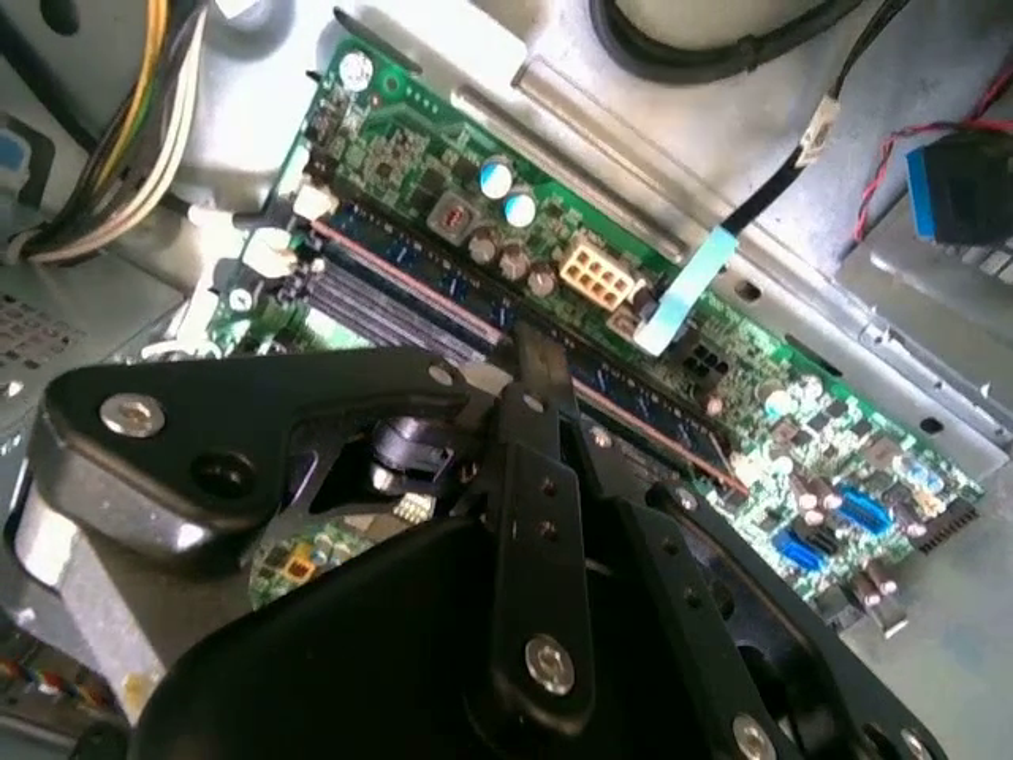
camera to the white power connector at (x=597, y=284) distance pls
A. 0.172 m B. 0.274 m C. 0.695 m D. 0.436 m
A

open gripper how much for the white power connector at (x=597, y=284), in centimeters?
1.3 cm.

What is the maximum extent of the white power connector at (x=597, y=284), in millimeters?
21 mm.

